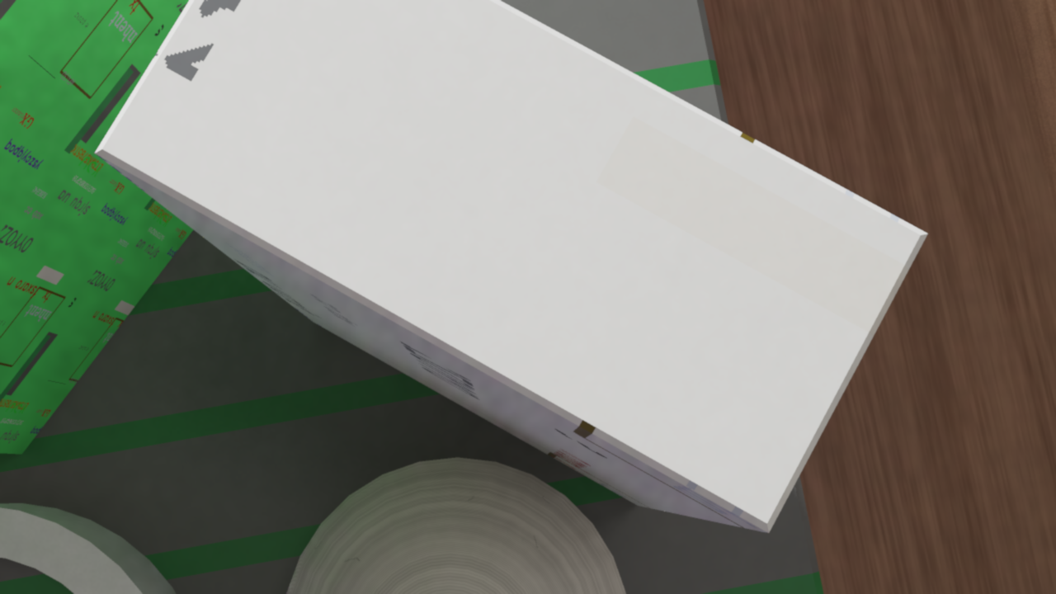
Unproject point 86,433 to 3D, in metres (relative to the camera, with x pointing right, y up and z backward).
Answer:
(-0.104, -0.032, -0.323)

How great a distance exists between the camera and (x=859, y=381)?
1.13 metres

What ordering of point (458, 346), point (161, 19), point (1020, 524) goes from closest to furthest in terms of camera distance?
point (458, 346) → point (161, 19) → point (1020, 524)

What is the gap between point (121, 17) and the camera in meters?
0.23

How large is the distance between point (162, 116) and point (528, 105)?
4.2 cm

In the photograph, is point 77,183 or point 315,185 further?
point 77,183

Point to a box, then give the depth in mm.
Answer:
(525, 233), 156 mm

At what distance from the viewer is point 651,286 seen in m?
0.16

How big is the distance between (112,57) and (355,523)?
0.10 metres

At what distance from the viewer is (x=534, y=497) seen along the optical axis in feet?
0.89

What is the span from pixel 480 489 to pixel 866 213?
0.422 ft

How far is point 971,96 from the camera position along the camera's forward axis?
1160 millimetres

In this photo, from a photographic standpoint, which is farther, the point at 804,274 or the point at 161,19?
the point at 161,19

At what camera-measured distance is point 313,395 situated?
32.5 cm

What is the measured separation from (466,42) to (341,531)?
13.4 centimetres

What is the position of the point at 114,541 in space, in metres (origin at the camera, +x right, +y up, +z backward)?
(-0.094, -0.055, -0.311)

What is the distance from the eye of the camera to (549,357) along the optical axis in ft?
0.51

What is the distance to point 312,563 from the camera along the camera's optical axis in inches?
10.55
